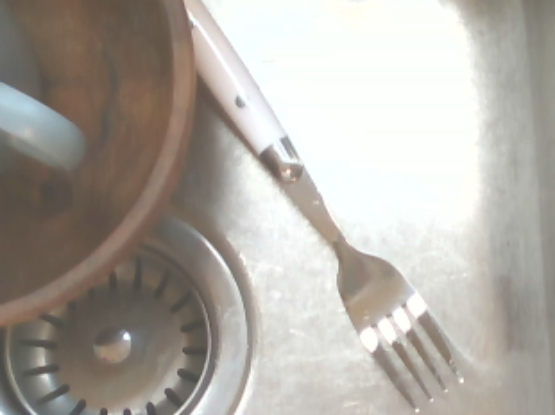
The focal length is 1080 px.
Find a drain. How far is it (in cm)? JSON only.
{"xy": [106, 371], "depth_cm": 41.6}
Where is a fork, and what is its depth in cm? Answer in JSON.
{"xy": [392, 319], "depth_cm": 40.6}
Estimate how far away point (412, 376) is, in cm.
40.4
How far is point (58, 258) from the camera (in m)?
0.402
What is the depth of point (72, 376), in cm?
41.6
